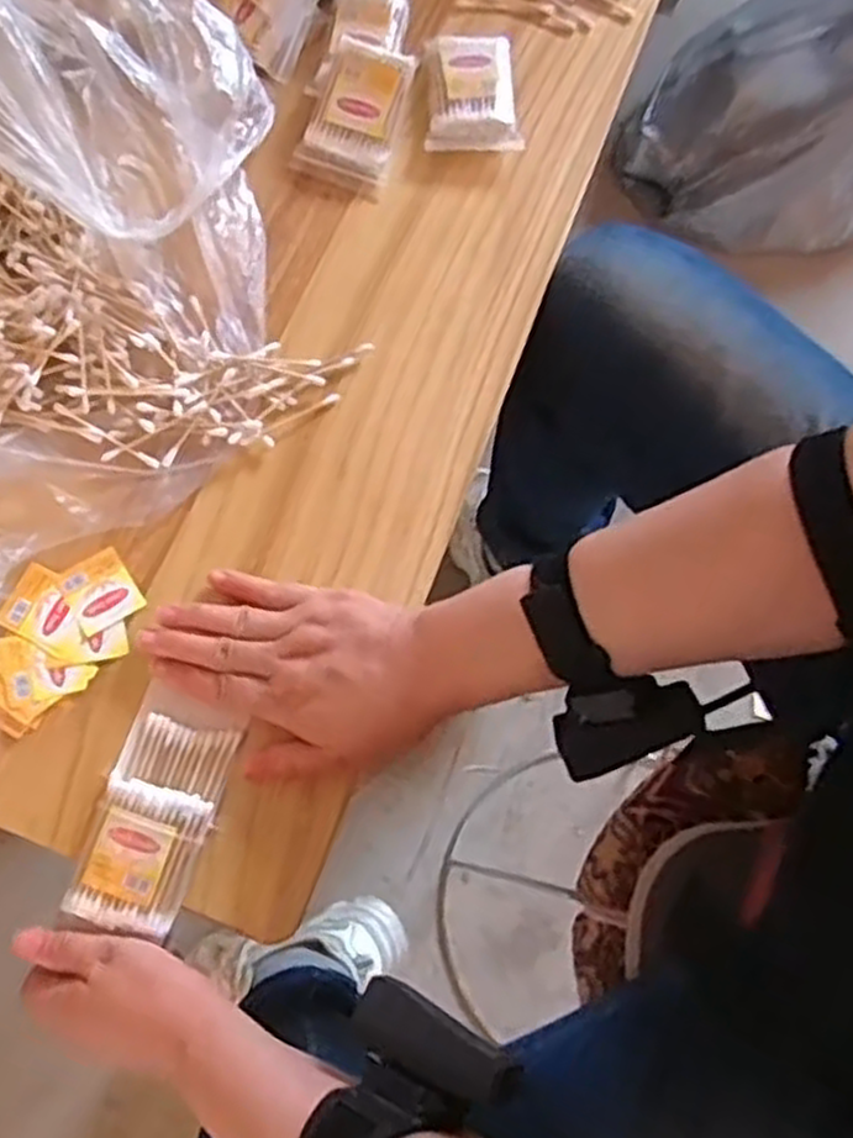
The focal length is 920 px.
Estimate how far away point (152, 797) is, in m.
0.485
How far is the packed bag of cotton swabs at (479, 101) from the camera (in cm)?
62.8
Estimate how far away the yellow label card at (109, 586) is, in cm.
53.3
